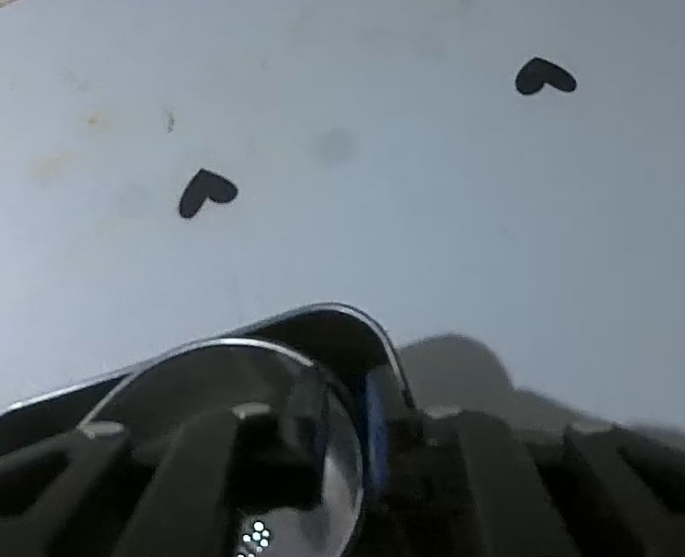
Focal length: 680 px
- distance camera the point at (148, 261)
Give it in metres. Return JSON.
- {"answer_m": 0.261}
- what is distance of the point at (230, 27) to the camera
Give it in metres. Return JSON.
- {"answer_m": 0.340}
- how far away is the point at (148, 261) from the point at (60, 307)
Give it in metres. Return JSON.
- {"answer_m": 0.041}
